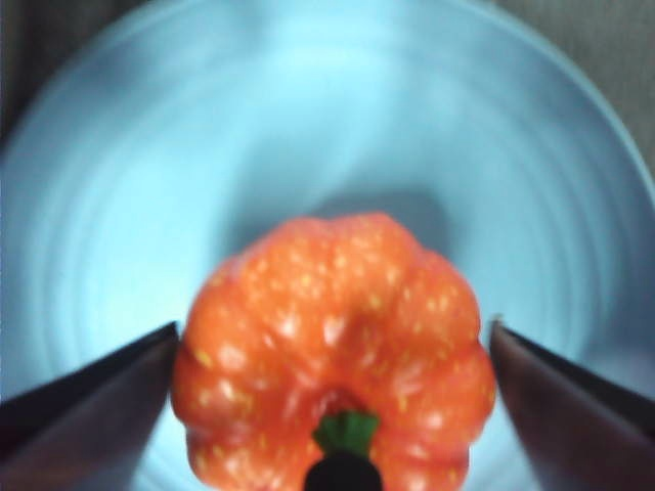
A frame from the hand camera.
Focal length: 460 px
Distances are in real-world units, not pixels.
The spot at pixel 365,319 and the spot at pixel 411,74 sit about 8 cm from each other.
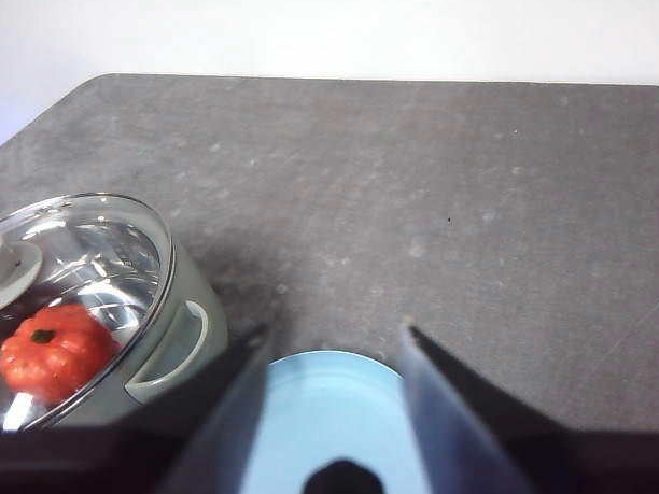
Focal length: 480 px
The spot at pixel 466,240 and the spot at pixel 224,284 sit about 26 cm from each other.
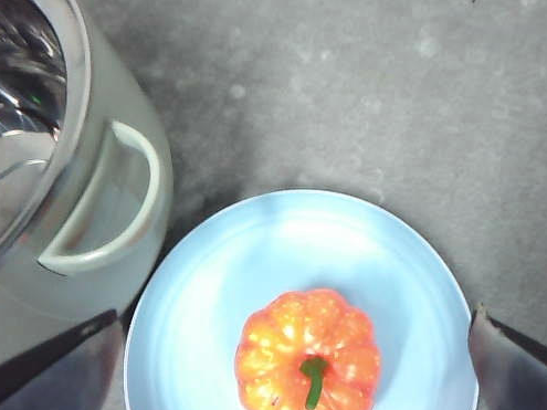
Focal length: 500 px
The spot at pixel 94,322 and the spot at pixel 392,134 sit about 28 cm from each other.
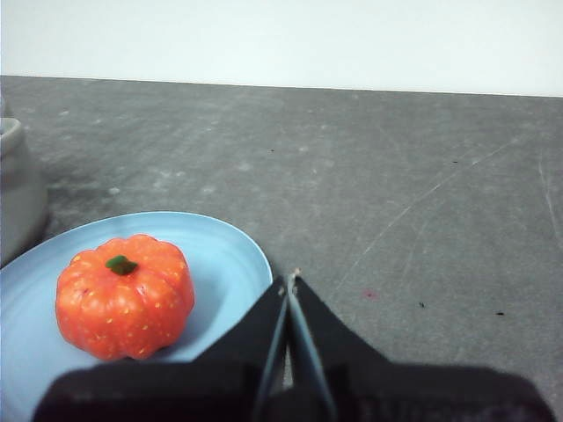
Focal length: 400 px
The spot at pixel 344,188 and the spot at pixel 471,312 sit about 19 cm from each other.
